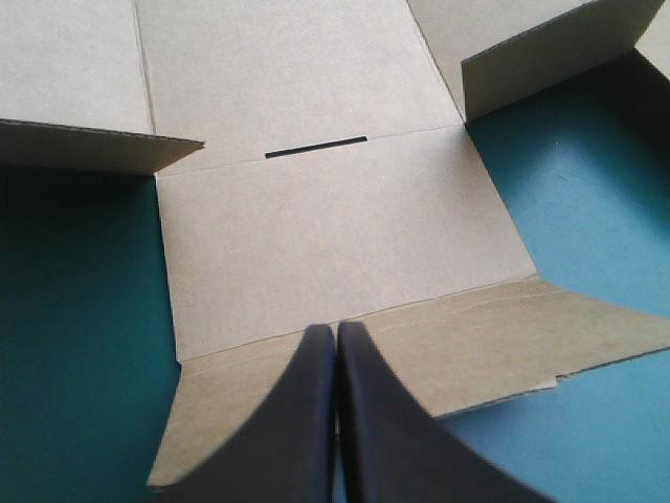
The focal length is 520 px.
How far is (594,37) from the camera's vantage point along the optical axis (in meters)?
0.259

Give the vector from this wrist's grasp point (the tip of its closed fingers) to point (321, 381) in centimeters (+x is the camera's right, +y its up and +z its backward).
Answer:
(-0.3, 0.5, 3.1)

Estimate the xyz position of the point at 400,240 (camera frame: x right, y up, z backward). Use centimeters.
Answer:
(3.6, -0.8, -27.0)

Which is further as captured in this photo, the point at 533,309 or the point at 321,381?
the point at 533,309

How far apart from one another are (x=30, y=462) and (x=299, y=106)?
0.216m

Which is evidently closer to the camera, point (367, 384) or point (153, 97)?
point (367, 384)

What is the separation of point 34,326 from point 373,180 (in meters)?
0.179

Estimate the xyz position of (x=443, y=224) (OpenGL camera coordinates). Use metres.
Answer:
(0.060, 0.000, -0.277)

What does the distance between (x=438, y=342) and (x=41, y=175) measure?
21.5cm

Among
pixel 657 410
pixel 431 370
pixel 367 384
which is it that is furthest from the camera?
pixel 657 410

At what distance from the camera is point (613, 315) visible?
19.4 centimetres

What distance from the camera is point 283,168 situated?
0.931 ft

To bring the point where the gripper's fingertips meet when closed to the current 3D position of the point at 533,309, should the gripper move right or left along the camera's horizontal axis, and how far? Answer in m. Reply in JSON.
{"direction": "right", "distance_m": 0.084}

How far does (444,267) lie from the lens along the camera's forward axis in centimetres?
26.5

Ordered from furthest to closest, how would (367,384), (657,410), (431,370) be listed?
1. (657,410)
2. (431,370)
3. (367,384)

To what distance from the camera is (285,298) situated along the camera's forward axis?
25.0 centimetres

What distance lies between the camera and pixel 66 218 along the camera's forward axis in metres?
0.260

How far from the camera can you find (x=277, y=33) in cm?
33.0

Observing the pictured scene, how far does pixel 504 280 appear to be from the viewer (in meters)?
0.265

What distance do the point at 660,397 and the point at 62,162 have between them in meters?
0.305

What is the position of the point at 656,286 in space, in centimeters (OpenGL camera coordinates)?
(16.9, -3.2, -27.1)

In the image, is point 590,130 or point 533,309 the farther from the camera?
point 590,130

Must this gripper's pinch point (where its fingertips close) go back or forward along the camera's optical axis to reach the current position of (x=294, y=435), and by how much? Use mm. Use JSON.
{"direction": "back", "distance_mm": 46}

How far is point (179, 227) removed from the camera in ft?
0.859

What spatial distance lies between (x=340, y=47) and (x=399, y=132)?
73 millimetres

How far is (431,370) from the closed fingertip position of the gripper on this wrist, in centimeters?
6.7

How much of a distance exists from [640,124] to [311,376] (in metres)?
0.312
